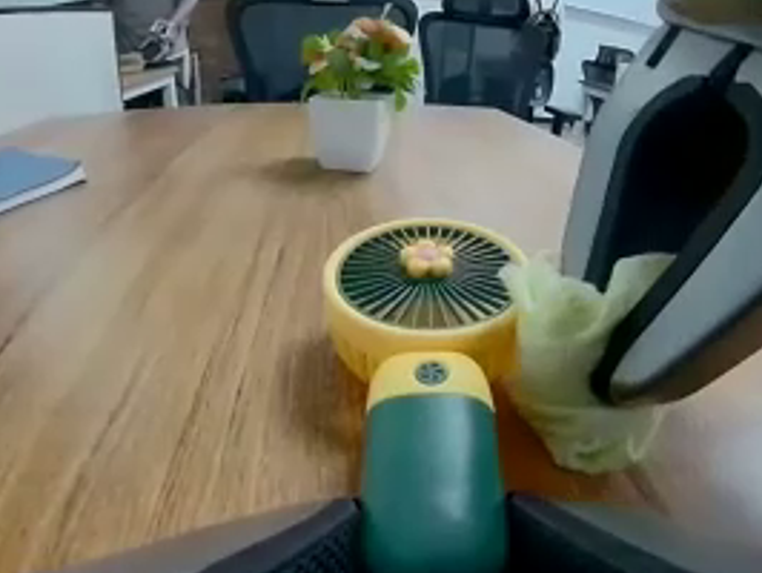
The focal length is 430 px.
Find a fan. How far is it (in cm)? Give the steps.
Pixel: (413, 282)
Edges: (325, 299), (508, 299)
Span in the image = 508 - 325 = 183 px
Physical span ~ 5.7 cm
Distance = focal length * physical span / span in the image = 430 * 5.7 / 183 = 13.4 cm
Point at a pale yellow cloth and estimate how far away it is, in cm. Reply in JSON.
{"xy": [565, 319], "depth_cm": 11.6}
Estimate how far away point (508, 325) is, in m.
0.123
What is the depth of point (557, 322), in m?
0.116
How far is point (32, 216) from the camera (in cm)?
27.9
